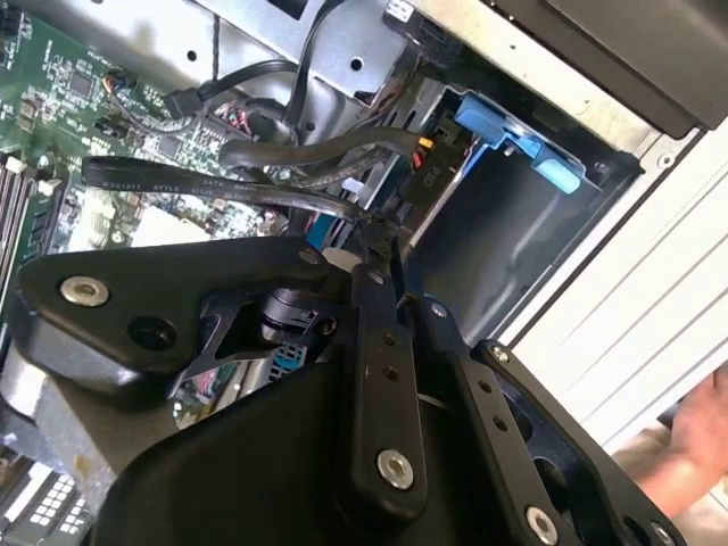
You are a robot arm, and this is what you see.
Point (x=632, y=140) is 6.4 inches above the work surface.
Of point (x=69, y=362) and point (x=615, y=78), point (x=69, y=362) is higher.
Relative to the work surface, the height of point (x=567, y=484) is 9.5 inches.
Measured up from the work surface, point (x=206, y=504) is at 10.5 inches.
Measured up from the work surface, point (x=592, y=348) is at 0.0 inches.
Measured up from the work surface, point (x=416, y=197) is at 6.1 inches.
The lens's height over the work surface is 11.9 inches.
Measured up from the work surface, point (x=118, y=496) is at 10.6 inches.
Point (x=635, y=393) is 0.0 inches above the work surface.
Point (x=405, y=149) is 6.0 inches above the work surface.
